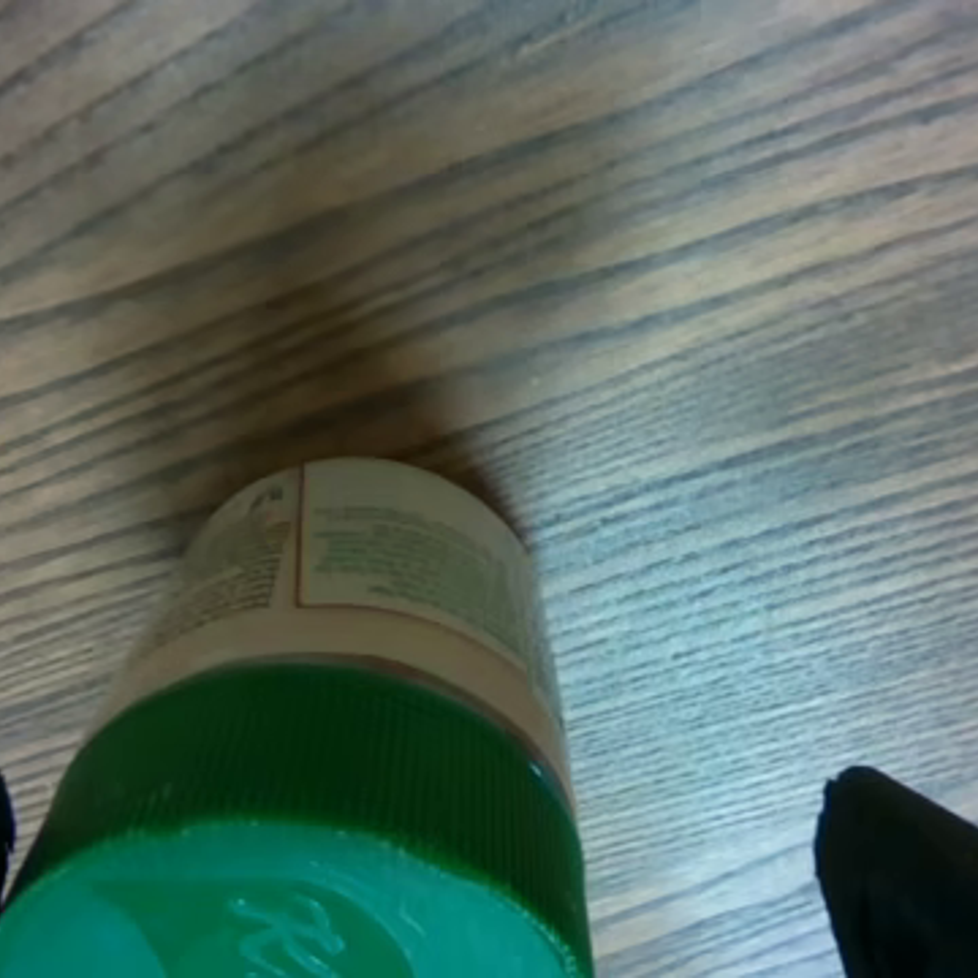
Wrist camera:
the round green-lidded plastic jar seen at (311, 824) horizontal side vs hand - left
